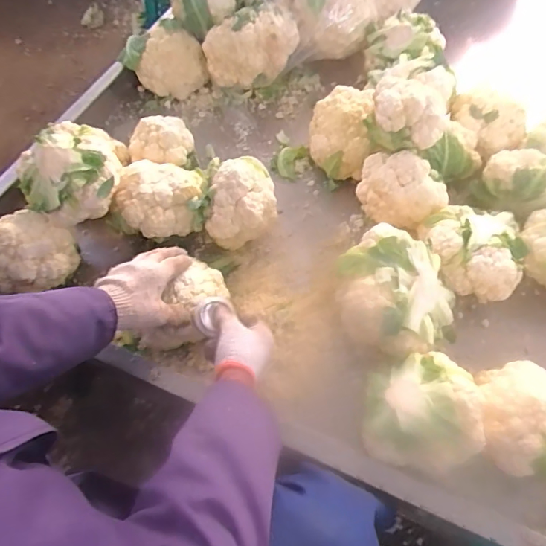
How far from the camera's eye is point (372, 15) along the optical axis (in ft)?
3.454

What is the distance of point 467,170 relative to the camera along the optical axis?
2.900ft

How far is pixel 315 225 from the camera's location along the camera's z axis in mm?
875

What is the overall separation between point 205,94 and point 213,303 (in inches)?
23.05

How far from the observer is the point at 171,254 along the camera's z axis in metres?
0.703

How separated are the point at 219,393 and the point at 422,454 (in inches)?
10.14

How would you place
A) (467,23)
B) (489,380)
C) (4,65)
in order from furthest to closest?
(4,65)
(467,23)
(489,380)

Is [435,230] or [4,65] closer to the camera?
[435,230]

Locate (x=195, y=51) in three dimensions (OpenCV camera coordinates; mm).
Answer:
(-160, -456, 975)

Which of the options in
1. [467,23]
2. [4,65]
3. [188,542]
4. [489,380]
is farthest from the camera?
[4,65]

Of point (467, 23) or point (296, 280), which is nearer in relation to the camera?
point (296, 280)

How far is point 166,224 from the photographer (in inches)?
30.92

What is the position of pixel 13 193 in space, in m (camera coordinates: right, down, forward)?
(-0.458, -0.141, 0.834)

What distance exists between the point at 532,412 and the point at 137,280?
52.8cm

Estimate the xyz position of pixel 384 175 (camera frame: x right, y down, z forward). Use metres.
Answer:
(0.187, -0.164, 0.792)

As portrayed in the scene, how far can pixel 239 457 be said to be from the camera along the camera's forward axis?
48.6 cm

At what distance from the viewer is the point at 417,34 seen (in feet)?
3.288

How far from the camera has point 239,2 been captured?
1.009m

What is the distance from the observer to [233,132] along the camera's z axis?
1.024 m

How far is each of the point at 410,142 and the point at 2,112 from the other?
1.336 metres

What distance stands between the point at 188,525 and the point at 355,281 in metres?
0.383

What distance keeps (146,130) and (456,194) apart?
597 mm

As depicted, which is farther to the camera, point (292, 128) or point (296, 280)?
point (292, 128)
